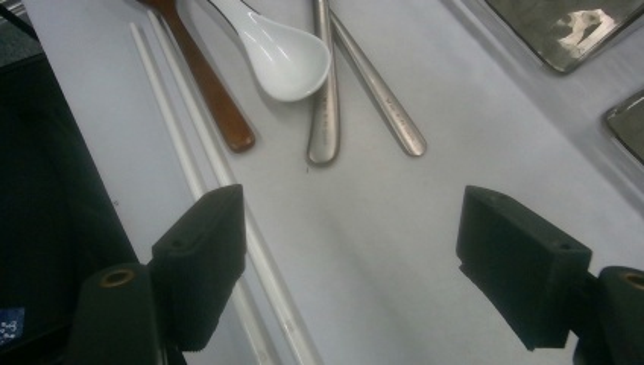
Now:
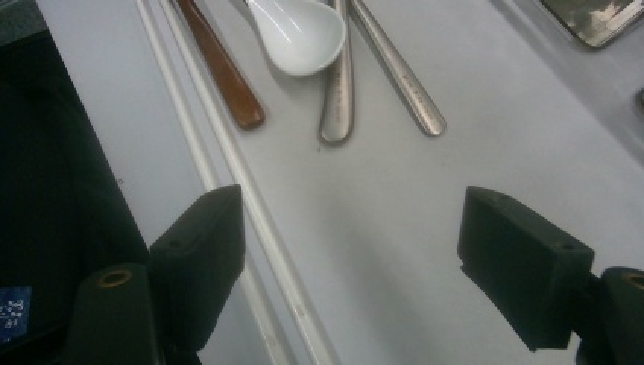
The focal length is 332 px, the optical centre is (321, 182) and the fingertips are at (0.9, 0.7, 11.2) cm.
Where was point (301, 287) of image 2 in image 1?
[291, 303]
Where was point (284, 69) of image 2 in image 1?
[274, 94]
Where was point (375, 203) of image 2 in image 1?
[362, 220]
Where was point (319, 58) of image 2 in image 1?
[307, 84]
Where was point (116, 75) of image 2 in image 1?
[111, 99]
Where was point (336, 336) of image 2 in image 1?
[325, 350]
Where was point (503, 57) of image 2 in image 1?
[479, 81]
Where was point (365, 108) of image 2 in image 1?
[350, 131]
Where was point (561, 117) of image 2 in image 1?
[534, 138]
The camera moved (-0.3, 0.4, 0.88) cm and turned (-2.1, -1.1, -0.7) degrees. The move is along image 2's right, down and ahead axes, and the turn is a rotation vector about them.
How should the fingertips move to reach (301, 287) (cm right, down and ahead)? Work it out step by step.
In image 1: (291, 303)
Lens distortion: small
Without the rotation = (291, 303) rotated by (2.1, 1.1, 0.7) degrees = (296, 289)
Parallax in x = 296 - 301 = -5 px, too small to triangulate
Depth ≈ 16.2 cm
Right of the camera = (x - centre x) · depth / focal length = (301 - 321) · 16.2 / 332 = -1.0 cm
Down from the camera = (y - centre y) · depth / focal length = (287 - 182) · 16.2 / 332 = 5.1 cm
From the fingertips = (right, down, depth) - fingertips = (-1.0, 5.1, 16.2) - (0.9, 0.7, 11.2) = (-1.9, 4.4, 5.0) cm
Would the fingertips close on that exact spot? no
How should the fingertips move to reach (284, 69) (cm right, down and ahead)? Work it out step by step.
In image 1: (274, 94)
Lens distortion: small
Without the rotation = (274, 94) rotated by (2.1, 1.1, 0.7) degrees = (281, 81)
Parallax in y = 81 - 69 = 12 px
Pixels from centre = 81 - 182 = -101 px
Depth = (focal length · move down - pixels from centre · move ahead) / parallax = (332 · 0.4 - (-101) · 0.88) / 12 = (132.8 - (-88.88)) / 12 = 221.68 / 12 = 18.5 cm
Right of the camera = (x - centre x) · depth / focal length = (284 - 321) · 18.5 / 332 = -2.1 cm
Down from the camera = (y - centre y) · depth / focal length = (69 - 182) · 18.5 / 332 = -6.3 cm
From the fingertips = (right, down, depth) - fingertips = (-2.1, -6.3, 18.5) - (0.9, 0.7, 11.2) = (-3.0, -7.0, 7.3) cm
Would the fingertips close on that exact spot? no
